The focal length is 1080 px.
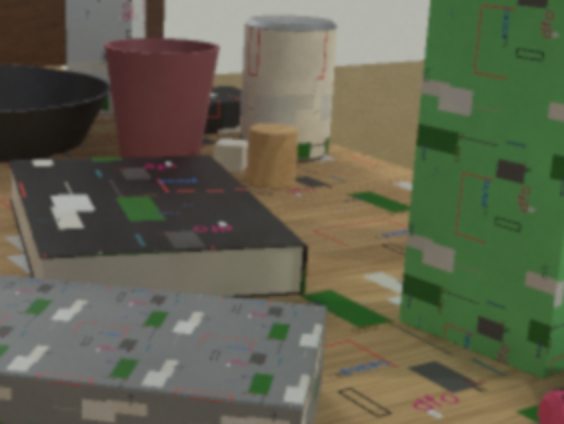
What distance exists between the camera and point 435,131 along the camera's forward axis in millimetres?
523

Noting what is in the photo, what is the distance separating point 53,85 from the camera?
1000 mm

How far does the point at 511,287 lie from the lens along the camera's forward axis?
0.504m

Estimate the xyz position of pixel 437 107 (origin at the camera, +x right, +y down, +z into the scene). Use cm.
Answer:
(7.2, -4.9, 52.0)

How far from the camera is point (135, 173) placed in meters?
0.712

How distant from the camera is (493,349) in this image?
517 mm

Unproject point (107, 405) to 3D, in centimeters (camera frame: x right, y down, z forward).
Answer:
(-6.2, 6.8, 37.8)

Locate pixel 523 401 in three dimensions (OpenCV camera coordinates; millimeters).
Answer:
(104, 82, 477)

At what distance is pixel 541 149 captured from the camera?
19.00 inches

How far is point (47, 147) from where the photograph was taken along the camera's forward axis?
853 mm

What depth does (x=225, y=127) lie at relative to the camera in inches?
38.51

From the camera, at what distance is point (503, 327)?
20.11 inches
